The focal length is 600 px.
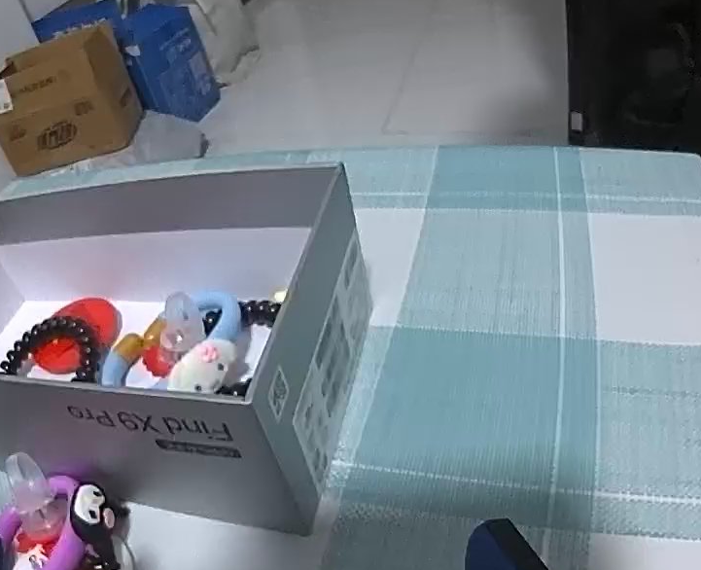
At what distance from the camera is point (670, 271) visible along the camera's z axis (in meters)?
0.21

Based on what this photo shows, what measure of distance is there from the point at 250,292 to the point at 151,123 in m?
1.05

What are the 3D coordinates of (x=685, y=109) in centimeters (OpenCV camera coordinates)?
(23.9, -12.6, 36.1)

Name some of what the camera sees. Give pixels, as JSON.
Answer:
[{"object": "light blue ring bracelet", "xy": [212, 324]}, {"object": "black bead bracelet", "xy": [51, 349]}]

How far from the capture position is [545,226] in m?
0.25

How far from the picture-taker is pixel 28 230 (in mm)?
234

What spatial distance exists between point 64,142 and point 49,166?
0.07 meters

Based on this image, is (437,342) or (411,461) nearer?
(411,461)

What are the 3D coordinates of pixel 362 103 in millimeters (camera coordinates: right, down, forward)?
(36, -402, 1298)

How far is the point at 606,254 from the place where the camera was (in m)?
0.23

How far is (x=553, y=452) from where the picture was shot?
167mm

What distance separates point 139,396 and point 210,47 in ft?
4.77

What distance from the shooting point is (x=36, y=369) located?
227mm

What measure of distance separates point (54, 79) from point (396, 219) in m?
0.95

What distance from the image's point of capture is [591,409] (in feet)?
0.58

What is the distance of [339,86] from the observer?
1.39 meters

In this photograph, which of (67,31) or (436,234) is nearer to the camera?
(436,234)

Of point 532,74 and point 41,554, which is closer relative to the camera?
point 41,554
